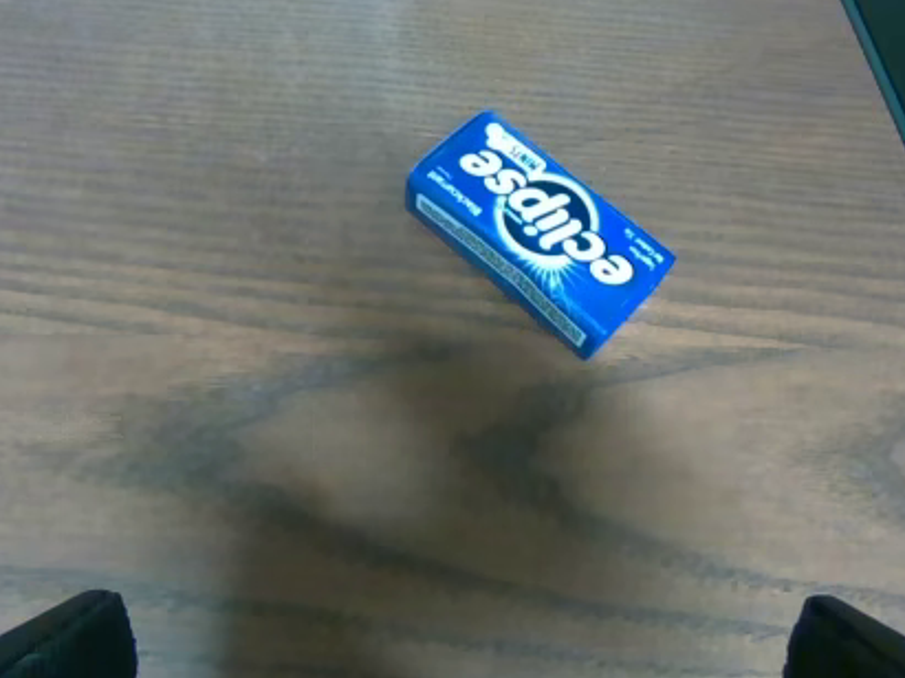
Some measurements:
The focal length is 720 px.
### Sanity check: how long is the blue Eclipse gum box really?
7.6 cm

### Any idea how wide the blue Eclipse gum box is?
3.9 cm

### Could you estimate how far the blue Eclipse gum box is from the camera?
20.6 cm

